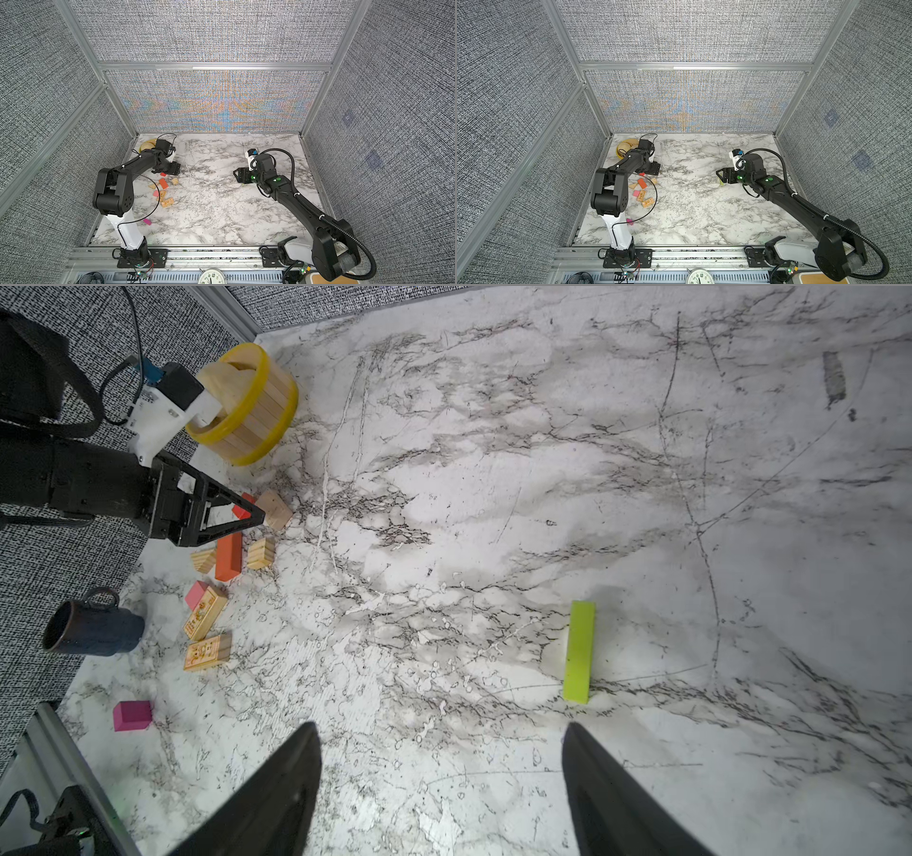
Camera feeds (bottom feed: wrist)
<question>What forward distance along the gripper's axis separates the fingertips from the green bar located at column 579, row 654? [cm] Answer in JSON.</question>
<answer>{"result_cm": 9.4}</answer>
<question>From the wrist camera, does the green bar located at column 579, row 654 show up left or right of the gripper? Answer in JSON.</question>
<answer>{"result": "right"}</answer>
